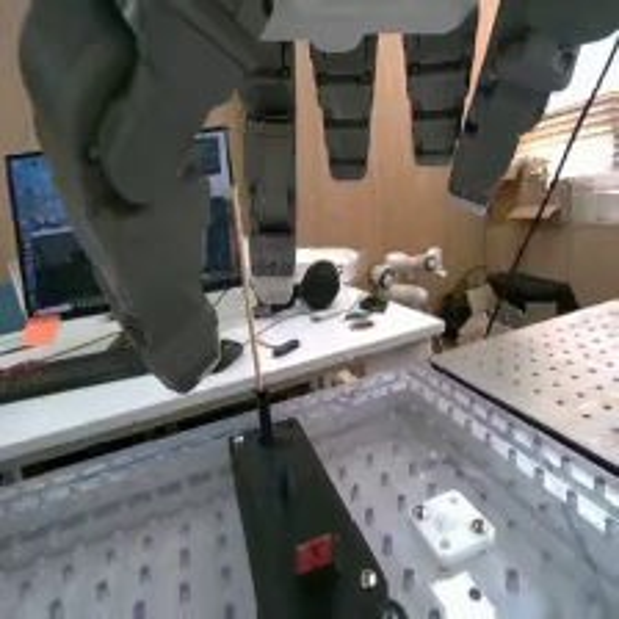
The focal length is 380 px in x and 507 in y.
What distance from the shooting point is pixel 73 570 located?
257 millimetres

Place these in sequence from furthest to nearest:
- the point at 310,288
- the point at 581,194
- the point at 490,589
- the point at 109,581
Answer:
the point at 581,194, the point at 310,288, the point at 109,581, the point at 490,589

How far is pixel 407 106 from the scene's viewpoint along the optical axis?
2.884 m

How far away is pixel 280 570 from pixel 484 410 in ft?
0.775

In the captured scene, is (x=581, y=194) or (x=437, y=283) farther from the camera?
(x=437, y=283)

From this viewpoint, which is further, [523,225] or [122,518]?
[523,225]

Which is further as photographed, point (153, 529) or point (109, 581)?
point (153, 529)

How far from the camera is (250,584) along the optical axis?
22.8 cm

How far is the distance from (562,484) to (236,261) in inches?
34.20

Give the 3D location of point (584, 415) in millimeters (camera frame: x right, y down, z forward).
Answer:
(243, 73, 337)

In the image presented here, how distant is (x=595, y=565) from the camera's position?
20.8cm

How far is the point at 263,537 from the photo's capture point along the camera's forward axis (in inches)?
9.65

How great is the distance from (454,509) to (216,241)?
874 mm

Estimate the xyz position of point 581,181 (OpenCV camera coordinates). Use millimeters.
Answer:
(1825, -653, 2555)

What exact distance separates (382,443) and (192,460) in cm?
17.9

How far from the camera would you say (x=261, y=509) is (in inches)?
10.58

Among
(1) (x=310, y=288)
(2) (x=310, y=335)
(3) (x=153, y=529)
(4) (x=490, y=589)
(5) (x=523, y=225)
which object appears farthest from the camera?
(5) (x=523, y=225)

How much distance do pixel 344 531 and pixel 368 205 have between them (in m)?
2.730

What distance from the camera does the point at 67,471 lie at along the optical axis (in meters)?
0.367

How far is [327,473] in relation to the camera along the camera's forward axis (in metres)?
0.293

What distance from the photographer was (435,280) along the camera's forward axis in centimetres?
314.8

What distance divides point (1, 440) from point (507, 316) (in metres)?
2.836

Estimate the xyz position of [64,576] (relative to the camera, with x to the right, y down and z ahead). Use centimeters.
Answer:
(-16.7, 13.6, 25.3)
